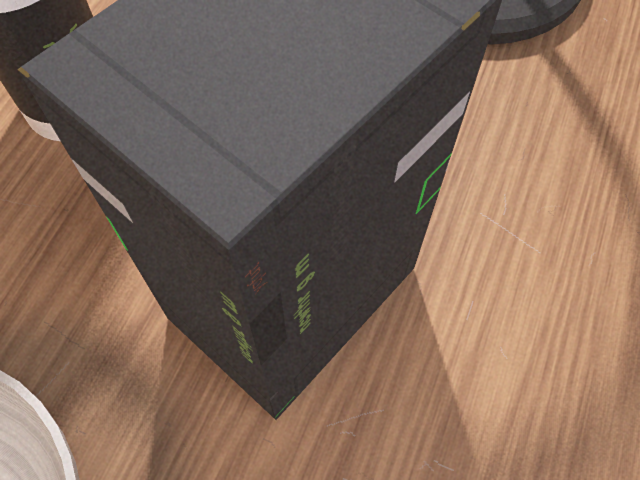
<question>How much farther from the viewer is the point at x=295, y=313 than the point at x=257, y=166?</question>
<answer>2.2 in</answer>
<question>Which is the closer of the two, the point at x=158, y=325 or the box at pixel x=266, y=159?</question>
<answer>The box at pixel x=266, y=159</answer>
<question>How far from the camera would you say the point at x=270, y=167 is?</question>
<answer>5.1 in</answer>
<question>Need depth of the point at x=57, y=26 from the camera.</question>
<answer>10.7 in</answer>
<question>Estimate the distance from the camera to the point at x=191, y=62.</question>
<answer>5.6 in</answer>
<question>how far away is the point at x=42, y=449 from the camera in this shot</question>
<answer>9.6 in</answer>
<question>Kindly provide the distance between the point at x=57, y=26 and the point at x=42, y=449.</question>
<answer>6.8 in</answer>
